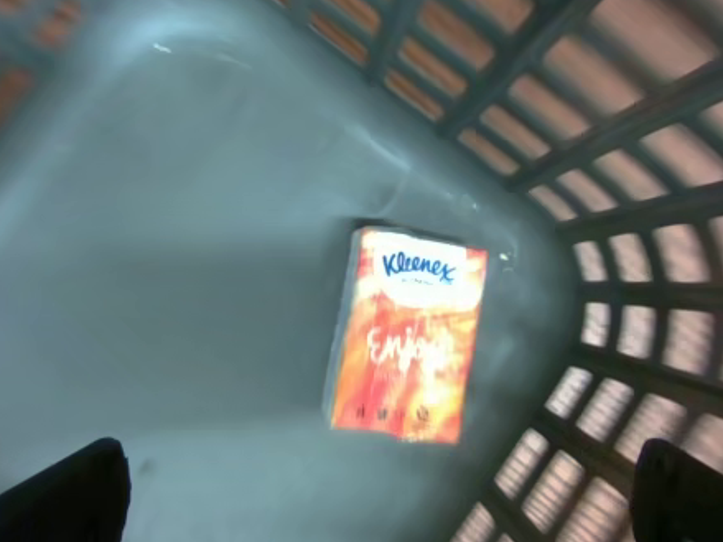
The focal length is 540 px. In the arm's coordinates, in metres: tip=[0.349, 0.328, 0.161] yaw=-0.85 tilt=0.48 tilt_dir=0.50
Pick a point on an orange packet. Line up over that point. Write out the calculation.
Orange packet: pixel (405, 338)
Going straight down, the gripper lands at: (336, 374)
Offset right in the picture ≈ 0.026 m
Offset up in the picture ≈ 0.013 m
Picture right, in the arm's axes = (cos(yaw), sin(yaw)) = (cos(-0.85), sin(-0.85)) = (0.660, -0.751)
Picture up, in the arm's axes = (-sin(yaw), cos(yaw)) = (0.751, 0.660)
Move = offset right × picture right + offset up × picture up = 0.026 × (0.660, -0.751) + 0.013 × (0.751, 0.660) = (0.027, -0.011) m
Target = tip + move = (0.349, 0.328) + (0.027, -0.011) = (0.376, 0.317) m
Distance to move = √(0.027² + (-0.011)²) = 0.029 m
Lined up before moving (within 0.02 m)? 0.029 ≥ 0.02, so no
